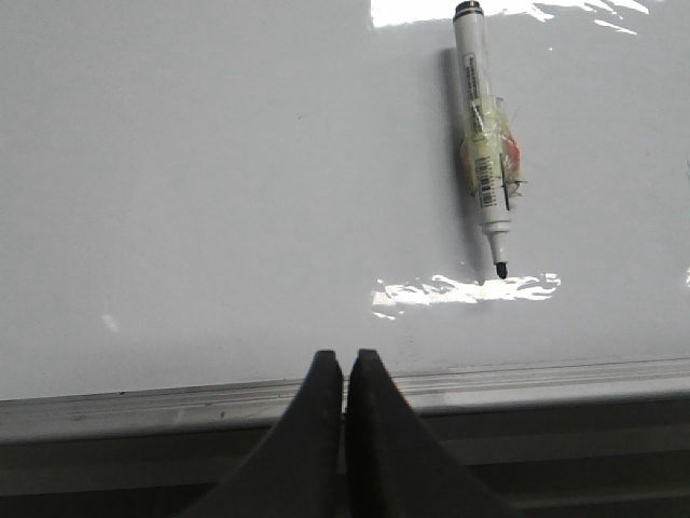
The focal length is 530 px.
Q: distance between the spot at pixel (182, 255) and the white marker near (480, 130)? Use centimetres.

Straight line: 15.8 cm.

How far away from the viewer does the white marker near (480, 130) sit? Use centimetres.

The depth is 25.4 cm.

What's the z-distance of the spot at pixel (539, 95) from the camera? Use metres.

Somewhere near 0.282 m.

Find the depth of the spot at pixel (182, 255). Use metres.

Its depth is about 0.266 m.

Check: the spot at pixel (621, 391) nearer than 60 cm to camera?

Yes

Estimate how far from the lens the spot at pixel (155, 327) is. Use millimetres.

Maybe 260 mm.

